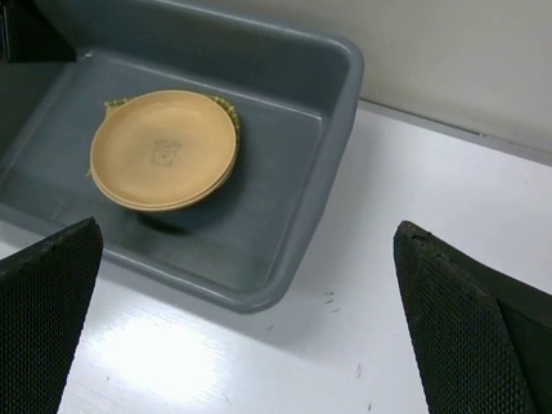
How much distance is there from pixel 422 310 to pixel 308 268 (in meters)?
0.559

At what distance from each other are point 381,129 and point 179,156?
0.993 ft

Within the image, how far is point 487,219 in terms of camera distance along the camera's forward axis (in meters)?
0.697

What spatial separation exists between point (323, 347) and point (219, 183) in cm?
24.3

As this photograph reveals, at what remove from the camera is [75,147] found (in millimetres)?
755

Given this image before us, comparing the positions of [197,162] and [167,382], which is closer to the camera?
[167,382]

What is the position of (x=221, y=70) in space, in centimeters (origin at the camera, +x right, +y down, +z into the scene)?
(-8.3, -20.9, 75.7)

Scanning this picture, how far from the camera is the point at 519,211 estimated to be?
2.295 feet

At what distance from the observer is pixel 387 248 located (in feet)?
2.248

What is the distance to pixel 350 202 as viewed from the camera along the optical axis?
28.09 inches

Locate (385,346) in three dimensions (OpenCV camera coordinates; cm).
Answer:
(13.4, 17.0, 63.8)

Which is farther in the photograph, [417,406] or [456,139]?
[456,139]

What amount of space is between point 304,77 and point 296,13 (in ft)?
0.292

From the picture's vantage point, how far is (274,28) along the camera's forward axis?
651 mm

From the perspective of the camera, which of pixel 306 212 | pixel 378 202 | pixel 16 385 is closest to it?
pixel 16 385

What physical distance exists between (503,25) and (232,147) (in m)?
0.366

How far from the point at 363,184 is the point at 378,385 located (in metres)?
0.265

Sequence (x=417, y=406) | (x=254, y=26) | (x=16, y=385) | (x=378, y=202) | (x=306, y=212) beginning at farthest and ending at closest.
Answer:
1. (x=378, y=202)
2. (x=254, y=26)
3. (x=417, y=406)
4. (x=306, y=212)
5. (x=16, y=385)

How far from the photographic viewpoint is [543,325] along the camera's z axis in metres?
0.075

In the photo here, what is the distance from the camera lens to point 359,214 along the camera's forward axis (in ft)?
2.316

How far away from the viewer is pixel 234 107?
76.9cm

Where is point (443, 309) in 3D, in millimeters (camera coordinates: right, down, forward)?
(35, 21, 109)
